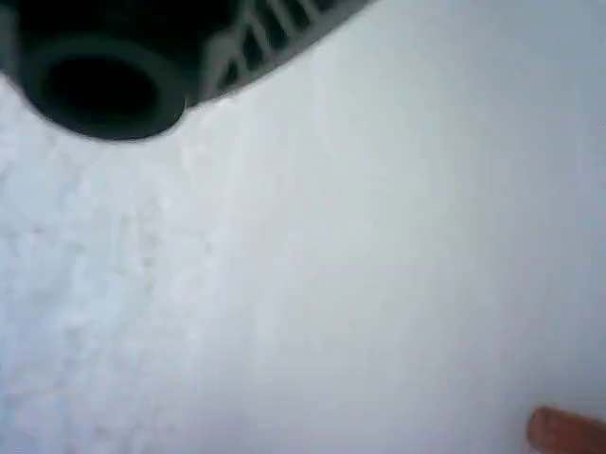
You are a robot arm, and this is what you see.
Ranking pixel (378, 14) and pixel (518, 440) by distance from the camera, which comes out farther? pixel (518, 440)
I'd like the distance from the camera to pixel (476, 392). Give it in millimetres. 252 mm
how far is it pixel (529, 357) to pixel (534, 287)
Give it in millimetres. 44 mm
